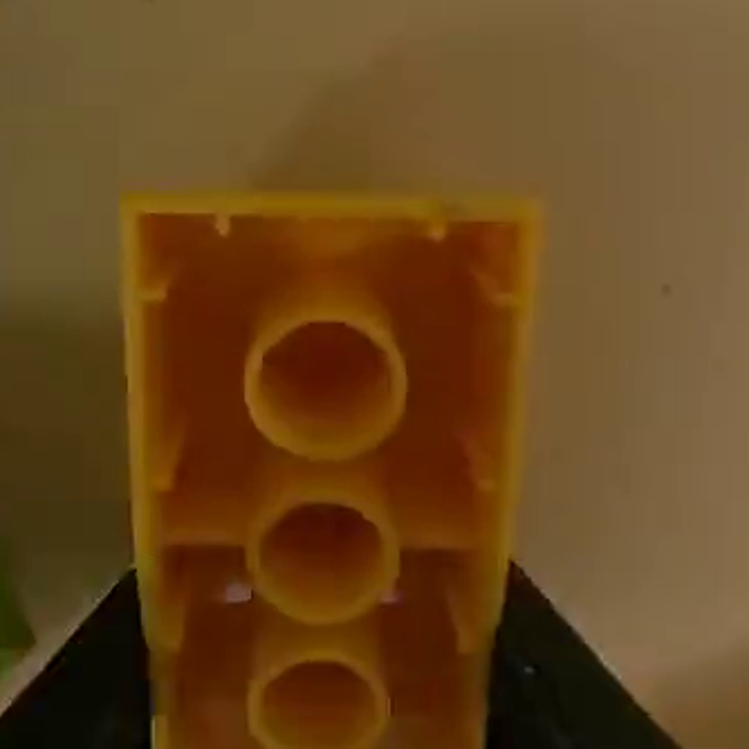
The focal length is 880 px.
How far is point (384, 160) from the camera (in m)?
0.090
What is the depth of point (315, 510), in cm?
8.0
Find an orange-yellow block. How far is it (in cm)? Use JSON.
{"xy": [326, 341], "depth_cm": 7.8}
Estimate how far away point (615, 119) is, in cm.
8.9
